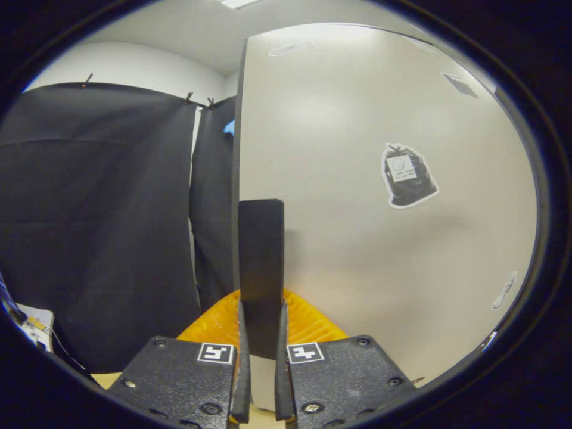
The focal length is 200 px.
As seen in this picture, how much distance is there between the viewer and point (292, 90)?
151 millimetres

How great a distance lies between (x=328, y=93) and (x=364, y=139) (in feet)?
0.201

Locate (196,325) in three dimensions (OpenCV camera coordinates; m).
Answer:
(-0.044, 0.066, 0.075)

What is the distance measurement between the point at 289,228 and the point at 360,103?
0.437ft

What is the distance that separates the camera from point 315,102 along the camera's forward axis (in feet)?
0.466

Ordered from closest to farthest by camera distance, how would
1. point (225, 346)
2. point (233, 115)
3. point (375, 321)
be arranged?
point (225, 346), point (375, 321), point (233, 115)

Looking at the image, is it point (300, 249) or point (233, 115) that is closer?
point (300, 249)

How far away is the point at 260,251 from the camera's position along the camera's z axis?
4.63 inches

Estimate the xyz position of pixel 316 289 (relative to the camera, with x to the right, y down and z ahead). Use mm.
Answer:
(25, 66, 137)

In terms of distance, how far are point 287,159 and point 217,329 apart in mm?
144

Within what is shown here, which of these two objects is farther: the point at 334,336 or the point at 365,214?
the point at 365,214

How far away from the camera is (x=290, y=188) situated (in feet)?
0.491

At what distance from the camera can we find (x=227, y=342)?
0.215 ft

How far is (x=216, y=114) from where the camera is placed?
0.925 m

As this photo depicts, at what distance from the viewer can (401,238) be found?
0.117 meters

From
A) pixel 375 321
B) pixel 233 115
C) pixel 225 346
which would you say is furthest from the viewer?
pixel 233 115

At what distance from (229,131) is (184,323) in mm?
1177

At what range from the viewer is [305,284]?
5.55 inches

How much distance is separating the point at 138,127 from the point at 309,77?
0.947 metres

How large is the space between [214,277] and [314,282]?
0.815 m

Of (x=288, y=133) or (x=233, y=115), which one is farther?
(x=233, y=115)

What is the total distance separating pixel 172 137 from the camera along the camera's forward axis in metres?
0.807

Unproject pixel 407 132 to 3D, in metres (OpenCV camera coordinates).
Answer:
(0.096, -0.070, 0.113)
